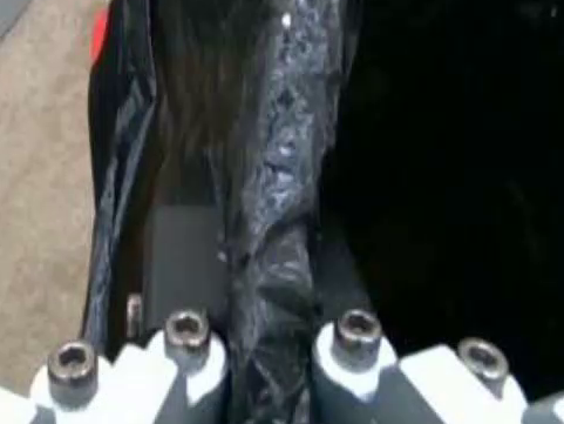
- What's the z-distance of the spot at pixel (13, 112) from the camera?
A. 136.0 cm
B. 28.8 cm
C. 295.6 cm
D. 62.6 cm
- D
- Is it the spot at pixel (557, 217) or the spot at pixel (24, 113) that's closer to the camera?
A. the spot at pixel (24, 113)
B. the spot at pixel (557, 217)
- B
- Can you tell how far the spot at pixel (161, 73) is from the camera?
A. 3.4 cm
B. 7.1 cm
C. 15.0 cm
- C
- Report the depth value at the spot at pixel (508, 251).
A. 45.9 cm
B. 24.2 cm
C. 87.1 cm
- B
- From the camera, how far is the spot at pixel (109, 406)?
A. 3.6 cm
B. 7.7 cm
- B
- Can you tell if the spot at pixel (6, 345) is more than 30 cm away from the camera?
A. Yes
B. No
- A
